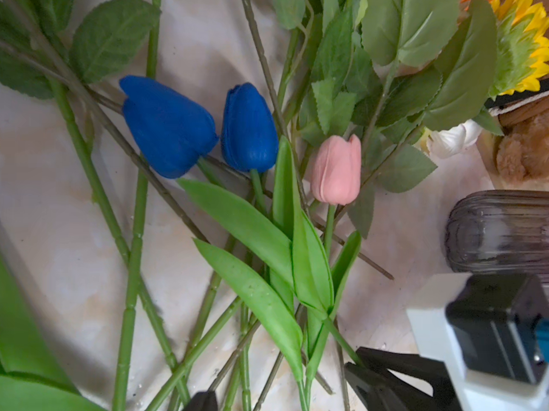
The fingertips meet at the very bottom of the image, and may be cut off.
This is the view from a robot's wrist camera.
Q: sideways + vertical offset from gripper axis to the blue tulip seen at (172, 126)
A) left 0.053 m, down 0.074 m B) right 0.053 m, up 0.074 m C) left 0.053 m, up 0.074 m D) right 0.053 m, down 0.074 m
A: C)
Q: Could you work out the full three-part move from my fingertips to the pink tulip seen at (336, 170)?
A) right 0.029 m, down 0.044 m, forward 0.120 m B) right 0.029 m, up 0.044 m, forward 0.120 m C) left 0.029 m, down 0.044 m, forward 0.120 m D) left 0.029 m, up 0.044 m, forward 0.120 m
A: B)
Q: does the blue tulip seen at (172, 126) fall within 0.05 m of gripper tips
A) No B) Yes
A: A)
